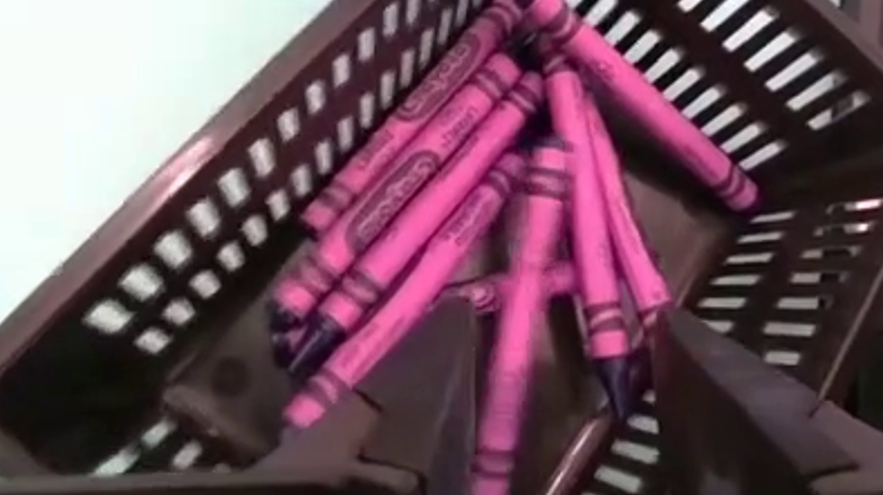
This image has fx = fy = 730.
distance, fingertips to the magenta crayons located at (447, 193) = 6 centimeters
